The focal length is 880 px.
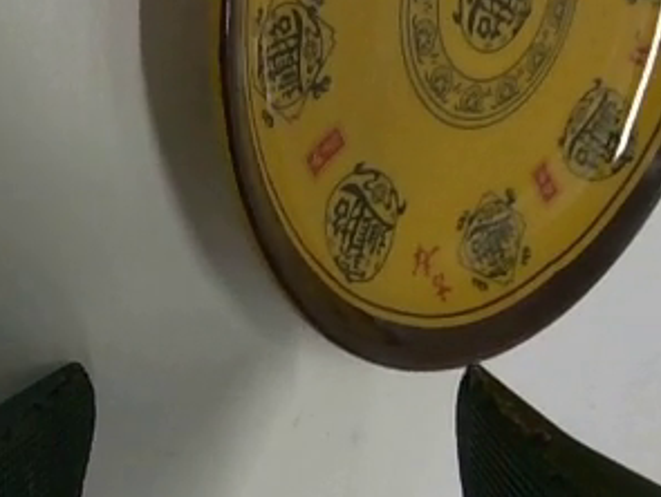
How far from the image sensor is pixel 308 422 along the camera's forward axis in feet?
0.623

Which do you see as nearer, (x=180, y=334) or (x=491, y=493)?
(x=491, y=493)

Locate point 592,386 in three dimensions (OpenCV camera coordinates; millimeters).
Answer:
(81, 43, 274)

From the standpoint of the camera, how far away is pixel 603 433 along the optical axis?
0.954 feet

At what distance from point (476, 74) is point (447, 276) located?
0.043 metres

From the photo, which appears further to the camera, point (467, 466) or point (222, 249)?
point (222, 249)

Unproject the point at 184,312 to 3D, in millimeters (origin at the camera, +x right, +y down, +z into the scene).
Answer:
(-26, 11, 157)

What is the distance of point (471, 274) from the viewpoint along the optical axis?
0.199 metres

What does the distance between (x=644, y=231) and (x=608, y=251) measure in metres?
0.052

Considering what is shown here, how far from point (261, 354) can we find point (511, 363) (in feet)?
0.293

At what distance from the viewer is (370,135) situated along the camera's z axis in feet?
0.550

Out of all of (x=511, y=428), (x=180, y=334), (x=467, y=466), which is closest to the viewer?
(x=511, y=428)

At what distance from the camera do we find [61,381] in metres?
0.132

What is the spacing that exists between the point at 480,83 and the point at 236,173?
0.067m

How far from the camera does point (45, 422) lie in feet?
0.394

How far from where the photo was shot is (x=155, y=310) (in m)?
0.152

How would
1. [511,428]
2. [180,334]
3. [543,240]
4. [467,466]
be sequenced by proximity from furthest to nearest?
[543,240] → [180,334] → [467,466] → [511,428]

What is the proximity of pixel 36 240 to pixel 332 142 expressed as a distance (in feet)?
0.184

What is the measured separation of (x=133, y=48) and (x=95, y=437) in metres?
0.068

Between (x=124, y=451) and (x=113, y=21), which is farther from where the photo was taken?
(x=124, y=451)

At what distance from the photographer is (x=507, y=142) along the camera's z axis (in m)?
0.198

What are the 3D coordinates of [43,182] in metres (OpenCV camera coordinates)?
(-0.043, -0.010, 0.131)

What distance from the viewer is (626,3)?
207 millimetres
